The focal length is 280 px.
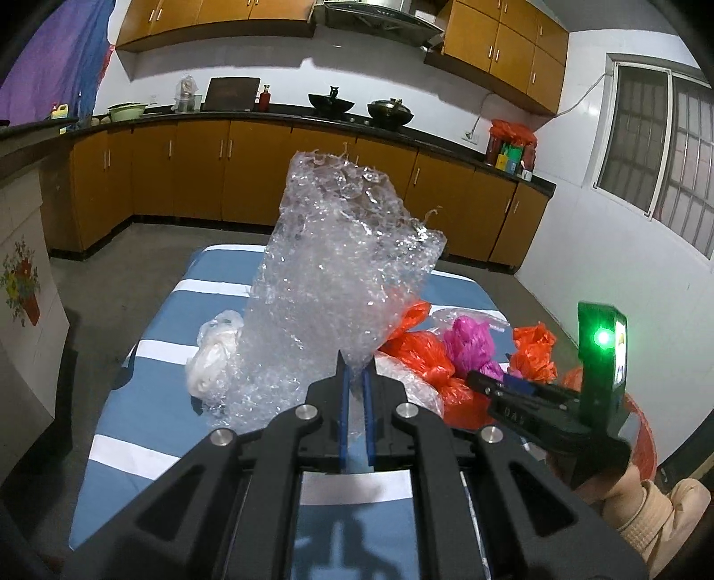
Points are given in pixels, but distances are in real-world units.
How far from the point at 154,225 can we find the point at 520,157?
289.4 centimetres

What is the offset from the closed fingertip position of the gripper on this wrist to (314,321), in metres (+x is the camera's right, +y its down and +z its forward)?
(-0.017, -0.022, -0.016)

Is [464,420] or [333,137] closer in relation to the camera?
[464,420]

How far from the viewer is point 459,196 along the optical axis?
5.427 ft

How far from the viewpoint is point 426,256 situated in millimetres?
113

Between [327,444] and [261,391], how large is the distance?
7.2cm

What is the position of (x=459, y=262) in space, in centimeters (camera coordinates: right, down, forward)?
(79.5, -22.5, 200.0)

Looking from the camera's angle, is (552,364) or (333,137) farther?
(333,137)

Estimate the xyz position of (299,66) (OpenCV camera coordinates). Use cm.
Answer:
(-41.9, -167.8, 150.1)

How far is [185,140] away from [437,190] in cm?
163.3

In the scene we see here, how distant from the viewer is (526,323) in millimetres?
1476

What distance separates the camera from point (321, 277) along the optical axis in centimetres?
11.5

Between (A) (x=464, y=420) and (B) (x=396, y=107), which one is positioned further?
(B) (x=396, y=107)

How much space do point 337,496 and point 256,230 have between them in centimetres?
174.4

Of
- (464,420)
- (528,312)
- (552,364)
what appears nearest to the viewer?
(464,420)

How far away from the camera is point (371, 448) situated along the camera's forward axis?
6.8cm

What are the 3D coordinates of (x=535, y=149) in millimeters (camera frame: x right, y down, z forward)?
(1566, -1241, 1777)

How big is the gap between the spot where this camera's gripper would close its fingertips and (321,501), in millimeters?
138

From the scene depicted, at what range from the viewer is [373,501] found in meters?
0.175

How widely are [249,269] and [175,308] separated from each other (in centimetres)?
14.4

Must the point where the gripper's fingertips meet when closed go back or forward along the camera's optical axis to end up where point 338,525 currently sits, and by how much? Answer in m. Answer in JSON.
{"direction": "forward", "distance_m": 0.022}

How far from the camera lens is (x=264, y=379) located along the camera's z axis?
0.419ft

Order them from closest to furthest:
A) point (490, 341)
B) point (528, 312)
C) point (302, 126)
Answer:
1. point (490, 341)
2. point (302, 126)
3. point (528, 312)

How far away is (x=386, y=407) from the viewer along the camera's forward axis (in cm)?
8.2

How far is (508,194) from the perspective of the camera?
166.0 cm

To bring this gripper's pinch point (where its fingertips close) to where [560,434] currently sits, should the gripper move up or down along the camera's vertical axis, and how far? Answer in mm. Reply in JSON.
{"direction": "down", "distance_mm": 53}

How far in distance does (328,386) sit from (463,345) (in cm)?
20.3
